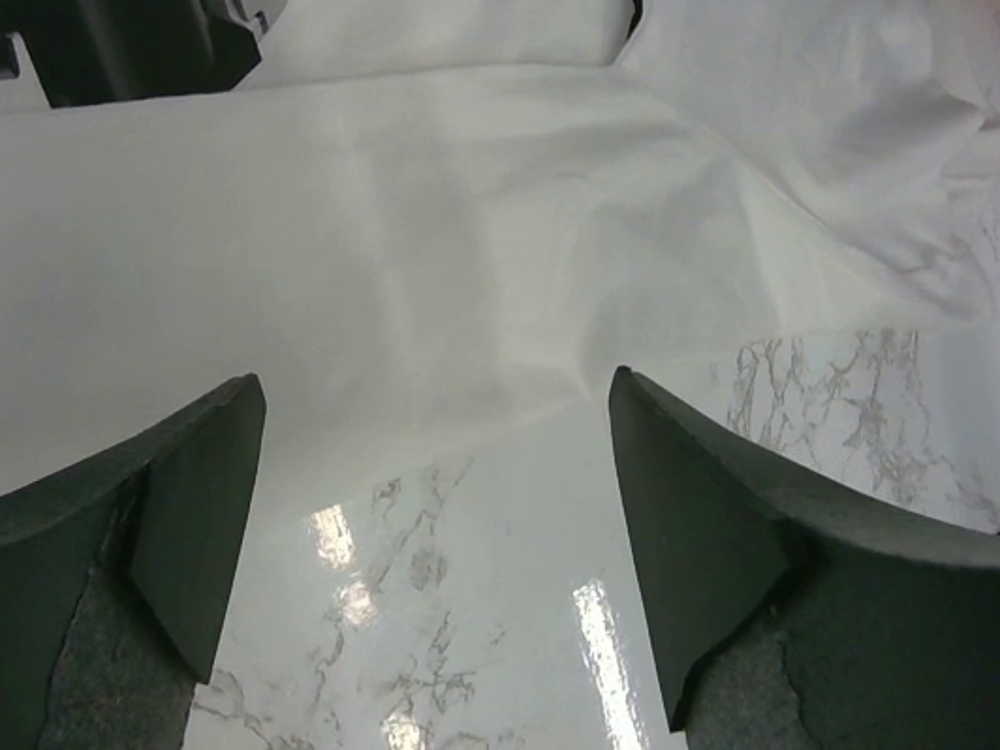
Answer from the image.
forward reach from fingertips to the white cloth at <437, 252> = 7.0 cm
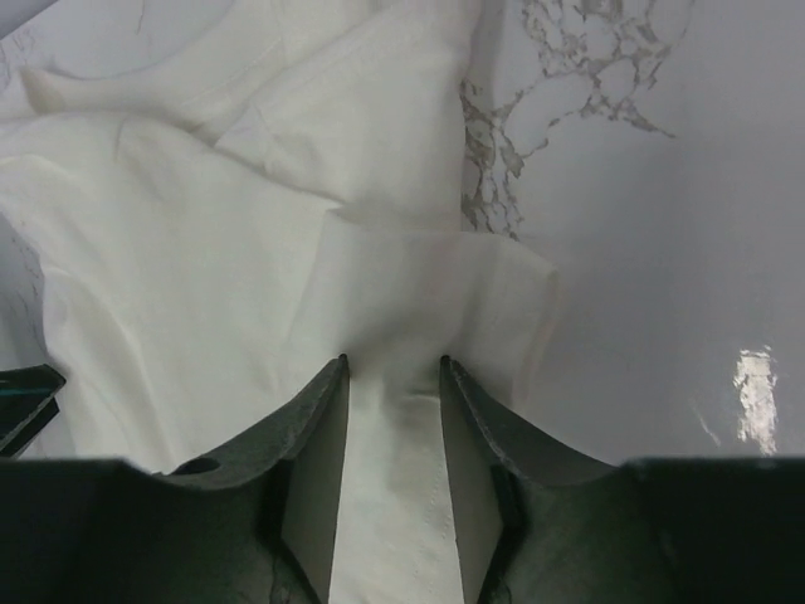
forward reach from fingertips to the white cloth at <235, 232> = 5.4 cm
